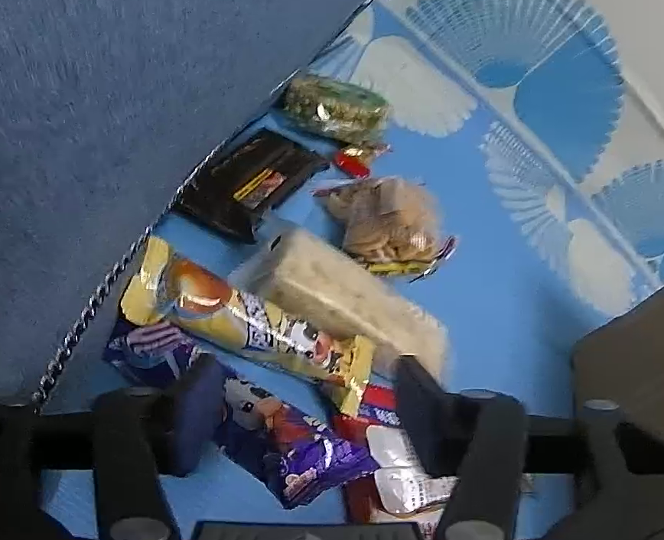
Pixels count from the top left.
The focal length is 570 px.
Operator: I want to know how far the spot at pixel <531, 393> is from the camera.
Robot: 38.8 centimeters
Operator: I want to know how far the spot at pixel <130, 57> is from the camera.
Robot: 10.9 centimeters
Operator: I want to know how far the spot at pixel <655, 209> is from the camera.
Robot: 62.4 centimeters
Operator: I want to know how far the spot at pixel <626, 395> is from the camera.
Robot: 37.1 centimeters
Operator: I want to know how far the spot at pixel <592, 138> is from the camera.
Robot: 59.4 centimeters
